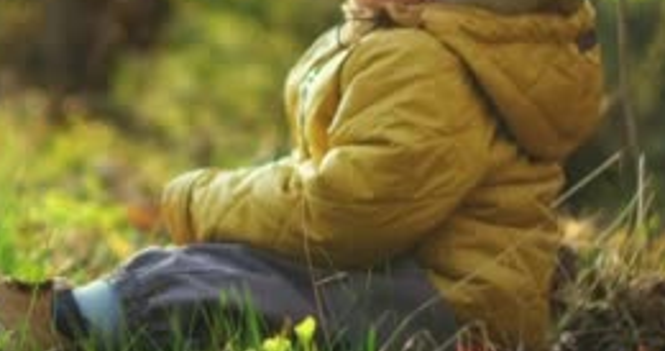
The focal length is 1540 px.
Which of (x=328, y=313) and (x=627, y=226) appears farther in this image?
(x=627, y=226)

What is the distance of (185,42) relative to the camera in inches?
319

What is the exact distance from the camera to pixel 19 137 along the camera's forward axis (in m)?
7.18

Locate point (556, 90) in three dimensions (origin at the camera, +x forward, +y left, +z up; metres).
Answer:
(3.25, -0.46, 0.18)

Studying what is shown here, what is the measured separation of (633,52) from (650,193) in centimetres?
343

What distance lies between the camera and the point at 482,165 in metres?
3.18

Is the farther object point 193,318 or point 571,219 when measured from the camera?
point 571,219

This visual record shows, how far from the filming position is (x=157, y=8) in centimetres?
851

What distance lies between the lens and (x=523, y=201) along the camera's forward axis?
3.30 meters

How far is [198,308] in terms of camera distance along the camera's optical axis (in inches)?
122

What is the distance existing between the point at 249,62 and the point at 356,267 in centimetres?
433

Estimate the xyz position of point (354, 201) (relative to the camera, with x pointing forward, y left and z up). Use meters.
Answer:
(3.08, -0.04, -0.05)

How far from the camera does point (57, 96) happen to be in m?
8.07

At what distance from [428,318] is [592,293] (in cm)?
58

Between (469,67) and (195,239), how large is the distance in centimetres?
70

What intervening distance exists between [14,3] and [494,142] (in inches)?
232

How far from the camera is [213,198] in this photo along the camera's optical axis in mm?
3295

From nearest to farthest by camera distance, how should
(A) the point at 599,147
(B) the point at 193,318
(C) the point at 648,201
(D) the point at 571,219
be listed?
(B) the point at 193,318
(C) the point at 648,201
(D) the point at 571,219
(A) the point at 599,147

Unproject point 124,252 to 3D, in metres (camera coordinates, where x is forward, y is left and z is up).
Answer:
(4.30, 0.58, -0.22)

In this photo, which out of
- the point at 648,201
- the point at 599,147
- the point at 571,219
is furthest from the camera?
the point at 599,147

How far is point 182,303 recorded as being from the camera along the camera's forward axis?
122 inches

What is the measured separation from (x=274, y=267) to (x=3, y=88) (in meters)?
5.71

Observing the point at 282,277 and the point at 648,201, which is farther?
the point at 648,201
